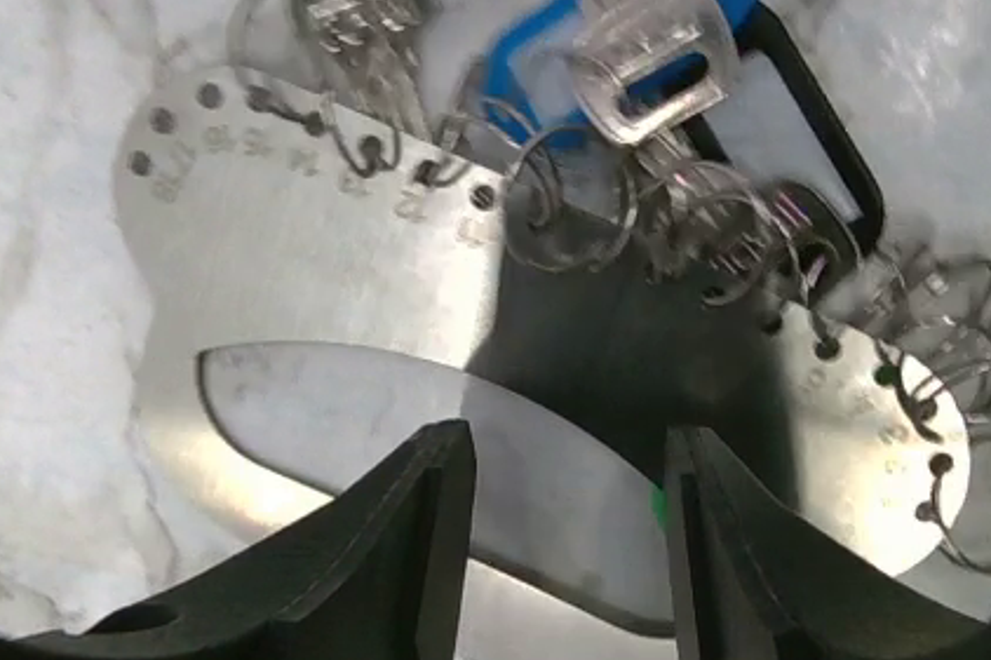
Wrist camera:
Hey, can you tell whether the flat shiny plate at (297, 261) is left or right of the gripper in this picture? left
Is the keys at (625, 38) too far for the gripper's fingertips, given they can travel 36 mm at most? yes
